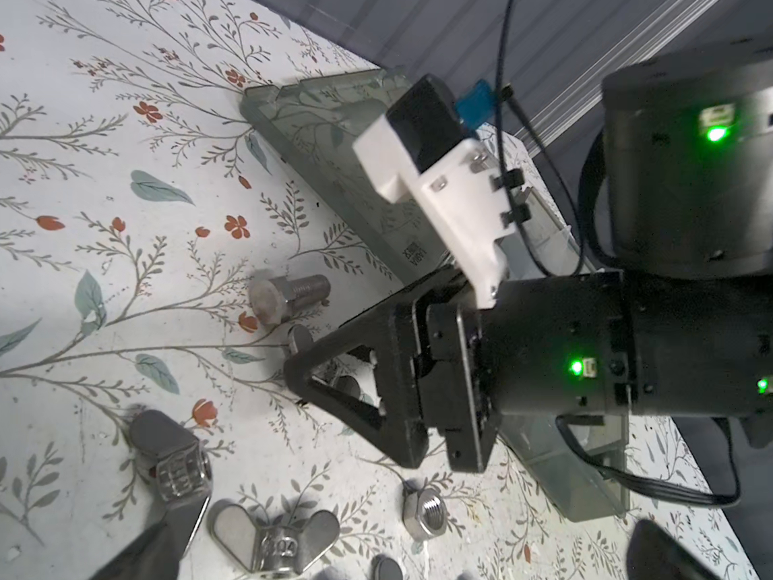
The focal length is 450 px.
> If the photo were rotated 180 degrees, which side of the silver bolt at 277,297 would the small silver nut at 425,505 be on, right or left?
left
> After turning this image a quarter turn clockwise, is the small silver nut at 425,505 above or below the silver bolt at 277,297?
below
